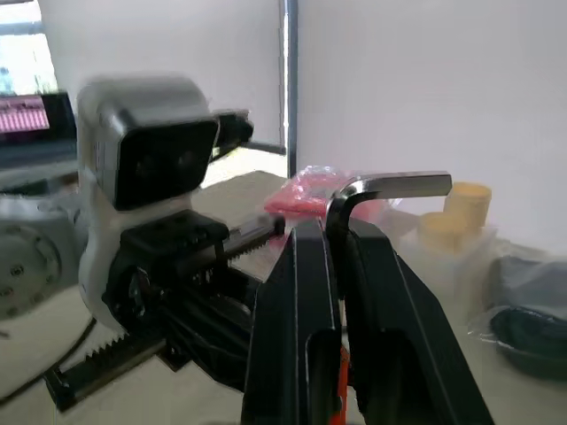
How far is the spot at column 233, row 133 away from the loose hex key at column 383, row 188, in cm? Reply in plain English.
The loose hex key at column 383, row 188 lies at a distance from the spot at column 233, row 133 of about 10.1 centimetres.
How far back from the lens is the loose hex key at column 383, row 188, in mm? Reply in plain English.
The loose hex key at column 383, row 188 lies at roughly 86 millimetres from the camera.
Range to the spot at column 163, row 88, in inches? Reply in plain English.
From the viewpoint of this photo, the spot at column 163, row 88 is 5.2 inches away.
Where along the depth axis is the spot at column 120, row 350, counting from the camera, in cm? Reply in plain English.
From where the picture was taken, the spot at column 120, row 350 is about 13.5 centimetres away.
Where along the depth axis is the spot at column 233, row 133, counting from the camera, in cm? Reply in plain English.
The z-distance from the camera to the spot at column 233, row 133 is 16.9 centimetres.
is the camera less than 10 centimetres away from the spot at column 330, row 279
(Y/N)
Y
